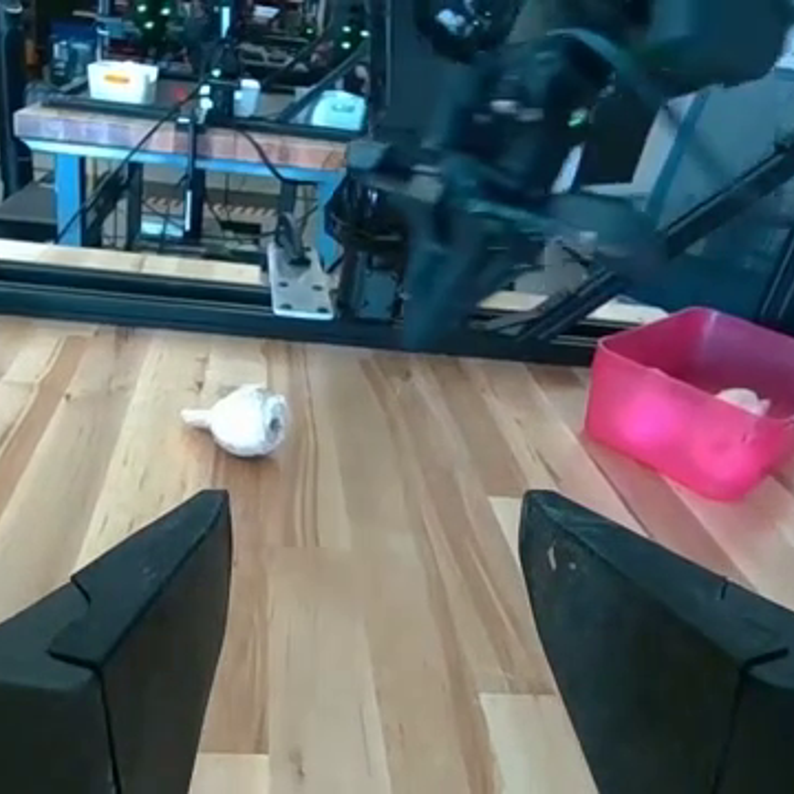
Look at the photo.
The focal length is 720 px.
(1) Is the garlic bulb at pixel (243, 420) inside a full-height crop that spans from the image's right edge to the gripper?
Solution: No.
(2) Which side of the frame should the arm head for if it wants to touch the garlic bulb: right or left?
Solution: Left.
